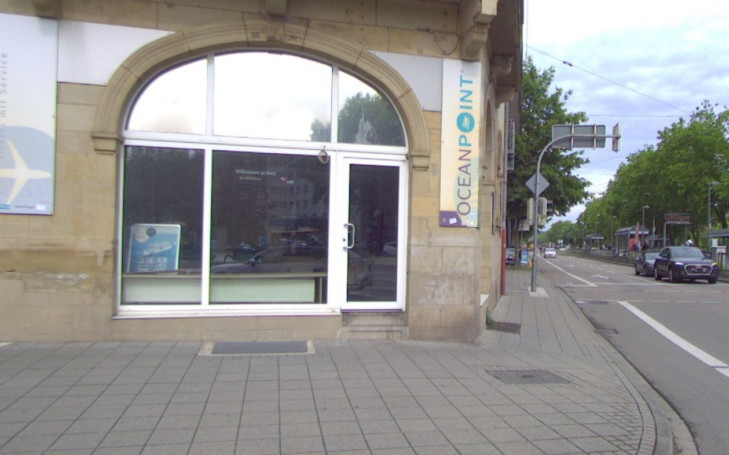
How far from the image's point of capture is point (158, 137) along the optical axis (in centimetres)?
748

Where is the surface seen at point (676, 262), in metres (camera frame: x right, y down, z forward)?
(13.62, 1.45, 24.04)

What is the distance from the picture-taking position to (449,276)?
778cm

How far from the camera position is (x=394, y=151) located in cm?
792

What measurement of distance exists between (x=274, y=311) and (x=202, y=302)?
907mm

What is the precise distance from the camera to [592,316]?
41.1ft

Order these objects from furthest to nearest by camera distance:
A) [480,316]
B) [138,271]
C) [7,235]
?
[480,316]
[138,271]
[7,235]

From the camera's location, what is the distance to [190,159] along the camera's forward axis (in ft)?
41.8

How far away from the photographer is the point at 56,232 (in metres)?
7.05

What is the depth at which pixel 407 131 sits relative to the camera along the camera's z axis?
7.88 meters

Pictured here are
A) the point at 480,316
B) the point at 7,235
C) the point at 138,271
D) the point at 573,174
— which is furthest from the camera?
the point at 573,174

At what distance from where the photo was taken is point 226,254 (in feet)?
35.1

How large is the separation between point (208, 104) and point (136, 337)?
292 cm

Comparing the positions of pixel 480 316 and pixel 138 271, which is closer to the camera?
pixel 138 271

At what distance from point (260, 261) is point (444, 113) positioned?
6222mm

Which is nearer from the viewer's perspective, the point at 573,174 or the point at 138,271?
the point at 138,271

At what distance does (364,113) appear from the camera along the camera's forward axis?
784 cm

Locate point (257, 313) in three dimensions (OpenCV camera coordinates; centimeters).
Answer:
(-135, 107, 751)

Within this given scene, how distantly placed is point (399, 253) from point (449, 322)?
1.14 meters

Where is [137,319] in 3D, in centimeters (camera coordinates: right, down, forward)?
(-271, 107, 717)

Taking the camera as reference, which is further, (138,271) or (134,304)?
(138,271)

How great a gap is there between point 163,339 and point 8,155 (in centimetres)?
267

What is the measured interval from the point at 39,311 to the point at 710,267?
24635 millimetres
